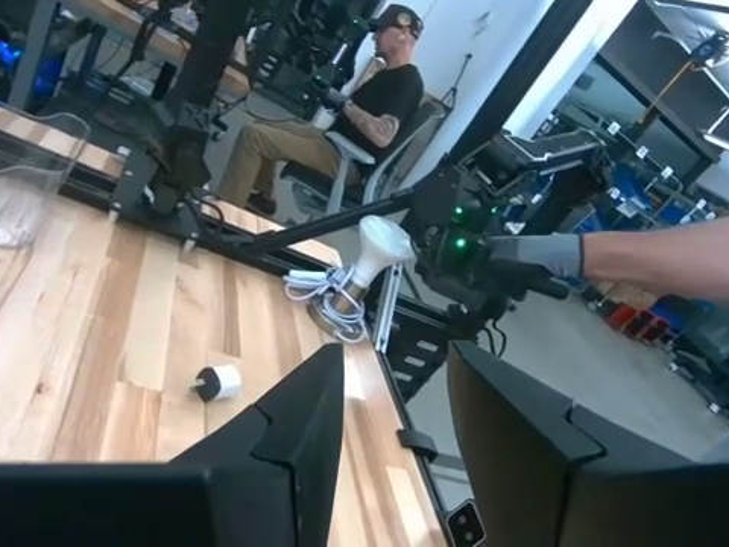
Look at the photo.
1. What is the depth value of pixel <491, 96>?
70.2cm
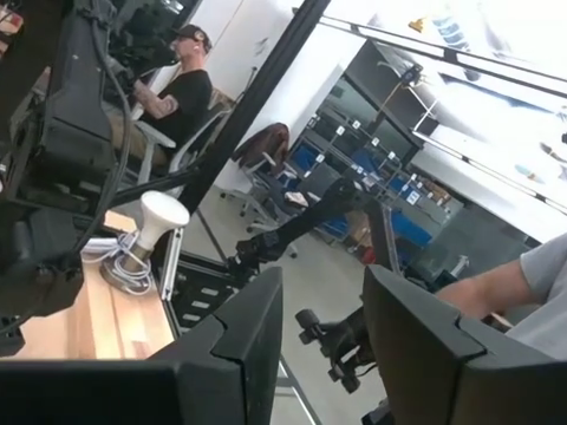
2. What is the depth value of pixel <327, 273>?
484.9cm
